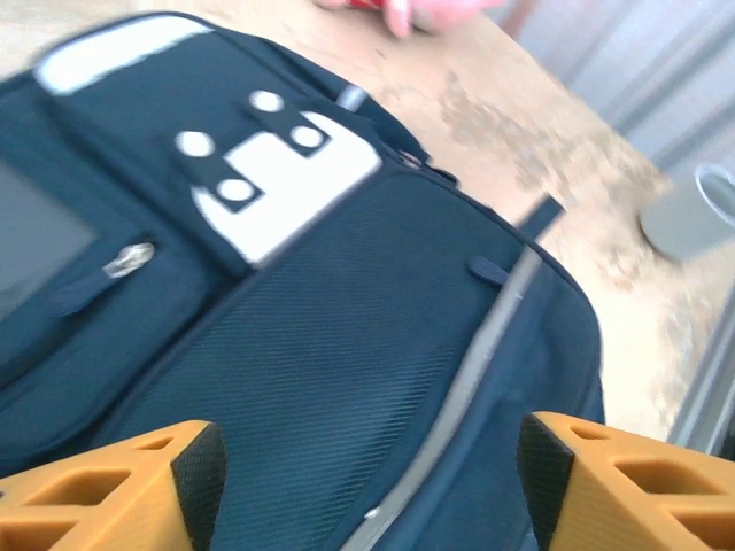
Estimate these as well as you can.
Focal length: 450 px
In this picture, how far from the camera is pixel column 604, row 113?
639 mm.
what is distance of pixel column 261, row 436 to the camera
Pixel column 261, row 436 sits about 186 mm away.
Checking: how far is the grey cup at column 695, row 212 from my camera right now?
Around 438 mm.
